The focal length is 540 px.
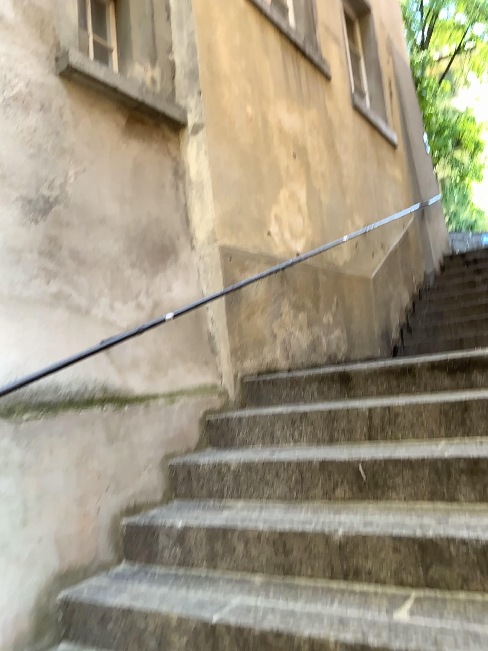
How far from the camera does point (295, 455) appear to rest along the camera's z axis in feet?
6.86

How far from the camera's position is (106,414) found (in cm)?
219

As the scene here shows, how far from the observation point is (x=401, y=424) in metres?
2.18

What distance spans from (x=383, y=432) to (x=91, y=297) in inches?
53.4

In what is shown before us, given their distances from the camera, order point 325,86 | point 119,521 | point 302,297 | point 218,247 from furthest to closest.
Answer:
point 325,86 > point 302,297 > point 218,247 > point 119,521

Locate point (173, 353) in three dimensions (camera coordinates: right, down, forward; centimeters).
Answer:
(-35, 15, 264)

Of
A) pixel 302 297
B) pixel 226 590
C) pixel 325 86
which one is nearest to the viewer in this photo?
pixel 226 590

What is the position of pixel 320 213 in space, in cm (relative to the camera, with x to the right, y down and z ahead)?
(59, -87, 427)

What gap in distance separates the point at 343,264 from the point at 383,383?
2.02 meters

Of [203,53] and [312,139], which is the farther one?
[312,139]

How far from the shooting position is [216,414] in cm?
263

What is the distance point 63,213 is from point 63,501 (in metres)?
1.20

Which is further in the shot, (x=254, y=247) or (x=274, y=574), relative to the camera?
(x=254, y=247)

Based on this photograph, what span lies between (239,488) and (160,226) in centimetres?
143

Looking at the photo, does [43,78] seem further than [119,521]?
Yes

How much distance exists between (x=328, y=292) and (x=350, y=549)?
2587mm

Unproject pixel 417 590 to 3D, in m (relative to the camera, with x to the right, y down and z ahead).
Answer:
(0.48, 0.74, 1.51)

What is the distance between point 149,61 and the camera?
3135mm

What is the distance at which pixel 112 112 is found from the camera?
9.06ft

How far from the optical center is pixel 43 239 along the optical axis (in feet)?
7.36

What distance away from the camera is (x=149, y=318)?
257 centimetres

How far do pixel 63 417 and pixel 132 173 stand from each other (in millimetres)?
1368

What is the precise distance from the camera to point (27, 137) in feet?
7.55
